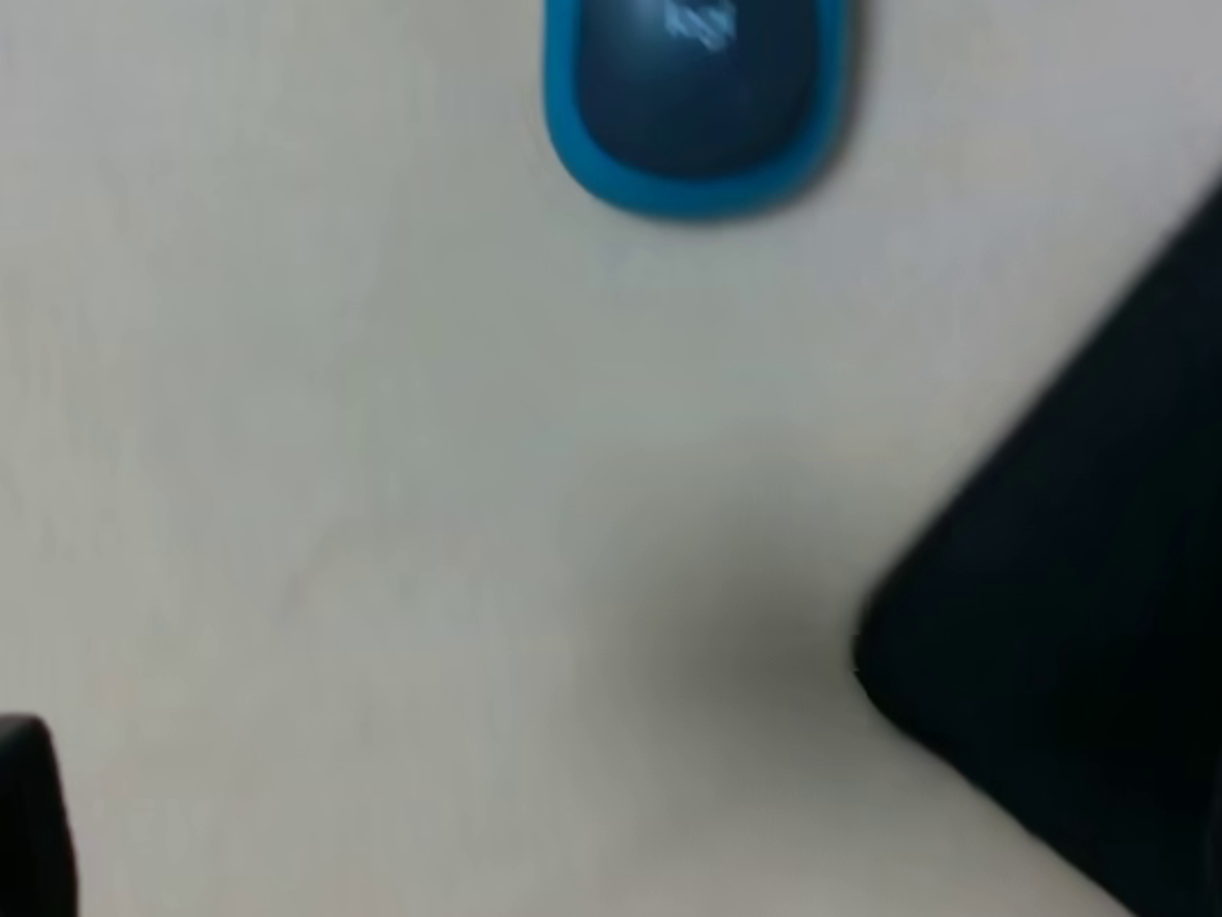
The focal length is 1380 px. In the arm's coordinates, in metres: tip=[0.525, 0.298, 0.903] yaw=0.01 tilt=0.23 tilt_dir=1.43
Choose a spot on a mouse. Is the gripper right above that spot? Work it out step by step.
Mouse: at (699, 21)
Spot straight below the gripper: (572, 469)
Gap right in the picture ≈ 0.021 m
Gap up in the picture ≈ 0.085 m
Picture right, in the arm's axes = (cos(yaw), sin(yaw)) = (cos(0.01), sin(0.01)) = (1.000, 0.010)
Picture up, in the arm's axes = (-sin(yaw), cos(yaw)) = (-0.010, 1.000)
Move = gap right * picture right + gap up * picture up = 0.021 * (1.000, 0.010) + 0.085 * (-0.010, 1.000) = (0.020, 0.085) m
New position = tip + move = (0.525, 0.298) + (0.020, 0.085) = (0.545, 0.383) m
Distance to move = sqrt(0.020^2 + 0.085^2) = 0.087 m
Lined up (within 0.02 m)? 0.087 >= 0.02, so no
